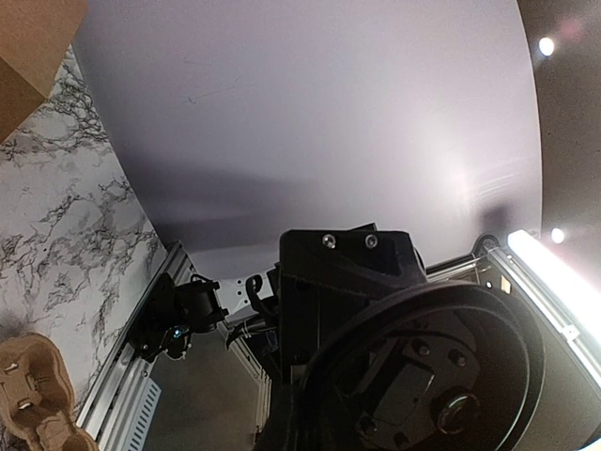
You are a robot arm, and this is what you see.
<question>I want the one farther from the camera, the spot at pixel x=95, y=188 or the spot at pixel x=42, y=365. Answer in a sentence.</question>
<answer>The spot at pixel x=95, y=188 is the farther one.</answer>
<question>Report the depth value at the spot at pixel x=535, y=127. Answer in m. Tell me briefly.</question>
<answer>0.607m, roughly.</answer>
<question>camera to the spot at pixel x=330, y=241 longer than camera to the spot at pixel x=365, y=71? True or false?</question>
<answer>False</answer>
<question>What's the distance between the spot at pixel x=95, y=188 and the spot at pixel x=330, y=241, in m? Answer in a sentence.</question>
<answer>The distance is about 0.498m.</answer>
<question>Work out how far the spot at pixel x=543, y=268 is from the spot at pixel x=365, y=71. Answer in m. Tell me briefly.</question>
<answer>Just about 0.546m.</answer>
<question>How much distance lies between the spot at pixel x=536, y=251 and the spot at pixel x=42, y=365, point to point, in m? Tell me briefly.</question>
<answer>Looks like 0.879m.</answer>
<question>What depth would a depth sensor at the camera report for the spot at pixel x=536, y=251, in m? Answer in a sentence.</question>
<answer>The spot at pixel x=536, y=251 sits about 0.579m away.</answer>
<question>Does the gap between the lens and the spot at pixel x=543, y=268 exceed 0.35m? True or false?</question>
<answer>True</answer>
